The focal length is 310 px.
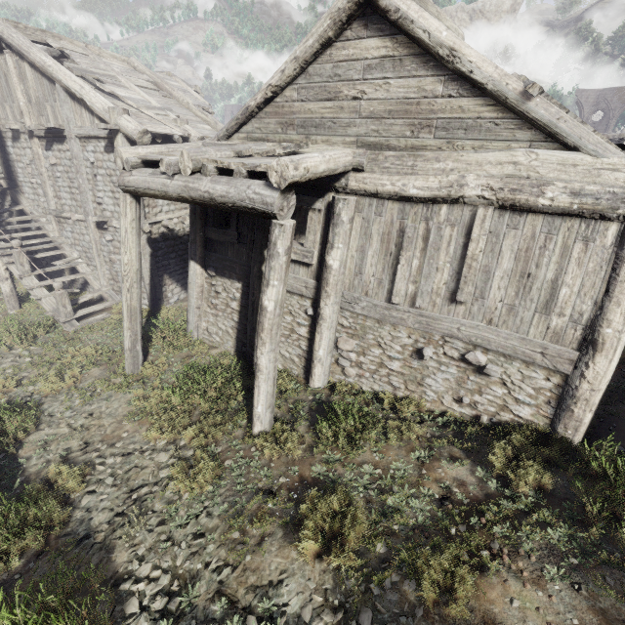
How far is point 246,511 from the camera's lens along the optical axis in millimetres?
4871

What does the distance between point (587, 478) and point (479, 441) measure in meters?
1.51

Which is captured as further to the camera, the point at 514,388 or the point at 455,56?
the point at 514,388

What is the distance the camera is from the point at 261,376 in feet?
19.4

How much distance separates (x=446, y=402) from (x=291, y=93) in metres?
7.31

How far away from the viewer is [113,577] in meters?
4.30

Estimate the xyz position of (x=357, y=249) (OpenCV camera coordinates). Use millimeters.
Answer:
(981, -1361, 6754)

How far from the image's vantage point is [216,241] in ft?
29.6

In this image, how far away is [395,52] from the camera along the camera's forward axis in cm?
538

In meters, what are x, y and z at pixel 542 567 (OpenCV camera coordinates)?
(2.67, 2.97, 3.63)

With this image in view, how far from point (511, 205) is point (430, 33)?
9.80 ft

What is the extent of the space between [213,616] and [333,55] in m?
8.95

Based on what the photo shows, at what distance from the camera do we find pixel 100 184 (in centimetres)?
1109

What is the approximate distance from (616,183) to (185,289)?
13.3m

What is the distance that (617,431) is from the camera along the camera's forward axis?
5.60 meters

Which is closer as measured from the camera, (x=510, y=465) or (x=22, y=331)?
(x=510, y=465)

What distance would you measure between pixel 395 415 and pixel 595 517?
126 inches

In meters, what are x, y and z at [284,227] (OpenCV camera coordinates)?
(-0.45, -1.38, 5.04)

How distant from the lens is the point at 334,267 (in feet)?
22.3

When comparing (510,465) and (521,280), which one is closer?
(510,465)

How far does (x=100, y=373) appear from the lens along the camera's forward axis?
900 centimetres
